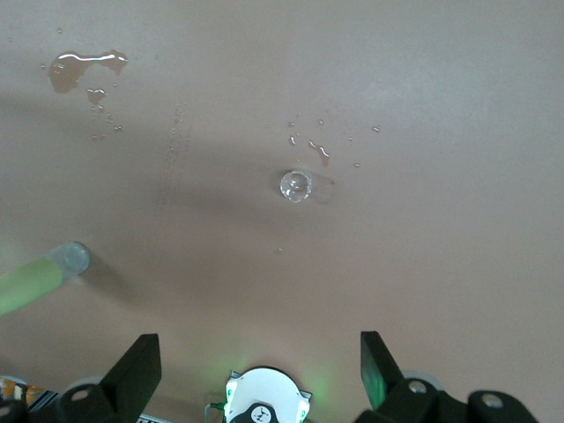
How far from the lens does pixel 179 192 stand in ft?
2.197

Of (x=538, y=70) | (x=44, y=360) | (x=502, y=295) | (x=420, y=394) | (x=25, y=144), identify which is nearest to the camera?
(x=420, y=394)

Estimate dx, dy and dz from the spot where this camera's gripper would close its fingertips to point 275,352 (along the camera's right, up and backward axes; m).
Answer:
(-0.008, -0.245, -0.576)

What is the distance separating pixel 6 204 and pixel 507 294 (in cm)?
104.3

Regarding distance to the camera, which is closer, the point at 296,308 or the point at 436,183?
the point at 436,183

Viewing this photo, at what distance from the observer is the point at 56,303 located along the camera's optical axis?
2.611 ft

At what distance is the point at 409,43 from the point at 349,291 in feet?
1.481

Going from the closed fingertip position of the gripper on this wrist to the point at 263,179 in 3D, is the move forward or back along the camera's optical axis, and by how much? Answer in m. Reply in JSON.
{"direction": "forward", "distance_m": 0.473}

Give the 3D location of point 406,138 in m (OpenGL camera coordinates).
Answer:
(0.210, 0.127, -0.581)

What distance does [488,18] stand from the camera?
1.696ft

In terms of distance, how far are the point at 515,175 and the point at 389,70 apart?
278 mm

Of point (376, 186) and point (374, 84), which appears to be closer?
point (374, 84)

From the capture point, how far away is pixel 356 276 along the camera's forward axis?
663mm

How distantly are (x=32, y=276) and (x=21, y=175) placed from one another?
0.791 ft

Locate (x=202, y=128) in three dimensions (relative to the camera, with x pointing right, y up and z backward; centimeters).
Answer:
(-15.0, 15.6, -62.7)

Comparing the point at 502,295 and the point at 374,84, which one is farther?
the point at 502,295

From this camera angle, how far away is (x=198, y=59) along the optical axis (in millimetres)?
594

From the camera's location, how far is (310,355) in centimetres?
72.7

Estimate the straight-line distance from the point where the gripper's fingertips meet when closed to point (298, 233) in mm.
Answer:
494

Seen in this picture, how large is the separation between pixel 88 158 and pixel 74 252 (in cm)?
20.3

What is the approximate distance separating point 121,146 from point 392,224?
0.539 metres

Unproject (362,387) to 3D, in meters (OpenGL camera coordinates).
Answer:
(0.170, -0.376, -0.730)

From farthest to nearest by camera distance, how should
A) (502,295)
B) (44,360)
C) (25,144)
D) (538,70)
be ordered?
1. (44,360)
2. (25,144)
3. (502,295)
4. (538,70)

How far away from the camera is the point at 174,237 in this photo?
2.290 ft

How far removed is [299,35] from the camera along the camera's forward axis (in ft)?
1.837

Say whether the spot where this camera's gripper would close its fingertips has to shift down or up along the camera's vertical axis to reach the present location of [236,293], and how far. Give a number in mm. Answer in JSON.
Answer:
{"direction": "down", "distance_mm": 110}

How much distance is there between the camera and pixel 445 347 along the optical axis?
67.6 centimetres
